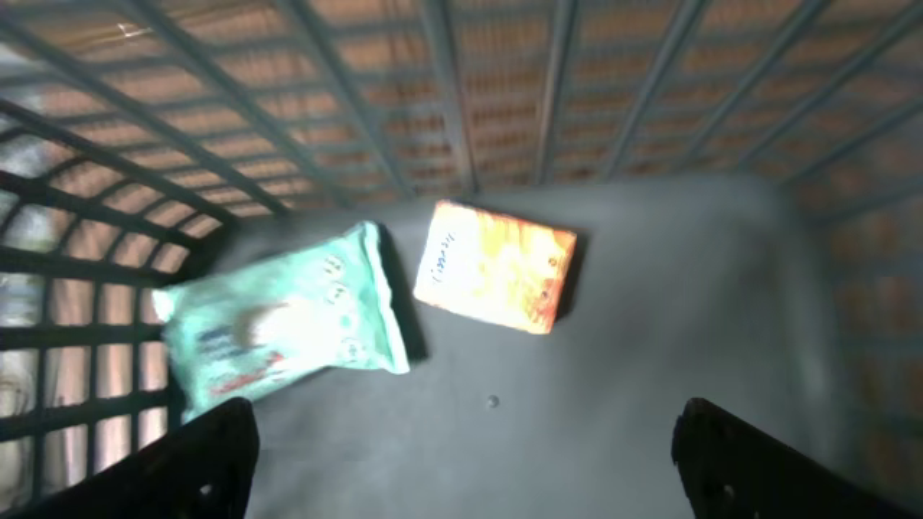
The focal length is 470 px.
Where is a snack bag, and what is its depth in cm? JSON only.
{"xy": [495, 261], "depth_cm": 23.8}
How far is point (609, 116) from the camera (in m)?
0.185
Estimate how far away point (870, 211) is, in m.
0.210
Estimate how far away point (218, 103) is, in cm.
15.5
